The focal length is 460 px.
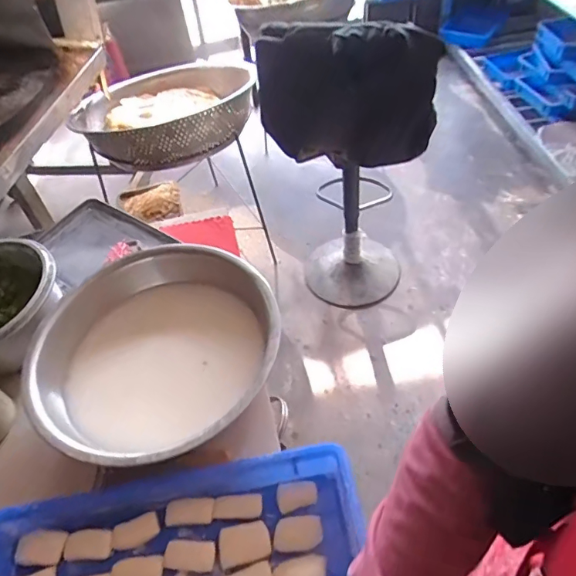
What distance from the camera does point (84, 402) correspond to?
719 mm

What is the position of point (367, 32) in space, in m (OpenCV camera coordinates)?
(0.178, -0.569, 1.030)

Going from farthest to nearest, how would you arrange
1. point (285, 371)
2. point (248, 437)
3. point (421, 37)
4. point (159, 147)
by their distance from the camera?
point (285, 371) > point (159, 147) > point (421, 37) > point (248, 437)

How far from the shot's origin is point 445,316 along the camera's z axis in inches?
70.46

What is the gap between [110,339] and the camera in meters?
0.794

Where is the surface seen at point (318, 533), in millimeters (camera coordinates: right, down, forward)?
(39, 313, 589)

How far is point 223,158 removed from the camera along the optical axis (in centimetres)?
227.8

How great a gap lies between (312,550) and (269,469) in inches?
4.28

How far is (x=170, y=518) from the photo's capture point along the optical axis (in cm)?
61.7

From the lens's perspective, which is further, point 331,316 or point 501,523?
point 331,316

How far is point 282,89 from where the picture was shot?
1.152 meters

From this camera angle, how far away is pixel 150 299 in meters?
0.805

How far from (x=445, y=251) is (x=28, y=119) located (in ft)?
5.453

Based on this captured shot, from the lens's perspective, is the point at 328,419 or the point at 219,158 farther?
the point at 219,158

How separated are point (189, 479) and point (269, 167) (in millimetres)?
2421

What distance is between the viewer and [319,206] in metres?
1.988

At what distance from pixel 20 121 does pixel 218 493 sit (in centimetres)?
110.2

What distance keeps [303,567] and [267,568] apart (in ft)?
0.147

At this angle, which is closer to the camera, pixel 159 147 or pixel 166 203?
pixel 159 147

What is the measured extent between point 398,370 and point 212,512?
113.4 centimetres

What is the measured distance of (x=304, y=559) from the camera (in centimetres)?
57.0

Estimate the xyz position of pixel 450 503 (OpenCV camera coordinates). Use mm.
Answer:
(127, 168, 361)

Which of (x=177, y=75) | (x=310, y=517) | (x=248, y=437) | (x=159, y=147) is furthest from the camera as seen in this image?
(x=177, y=75)
